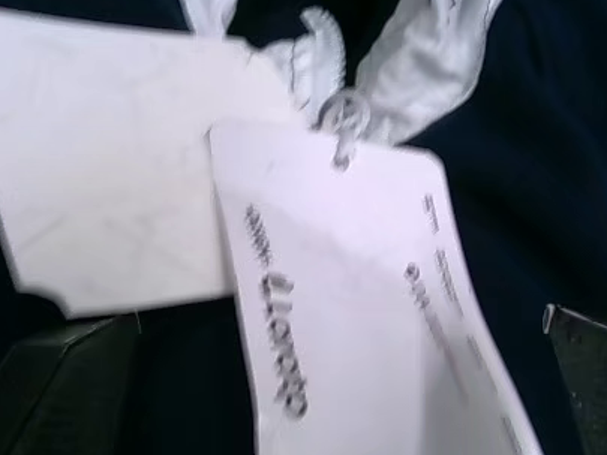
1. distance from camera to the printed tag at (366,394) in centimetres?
10.2cm
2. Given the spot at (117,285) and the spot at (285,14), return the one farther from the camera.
the spot at (285,14)
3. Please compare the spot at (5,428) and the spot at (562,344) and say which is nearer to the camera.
the spot at (5,428)
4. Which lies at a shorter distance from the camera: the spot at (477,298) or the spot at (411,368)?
the spot at (411,368)
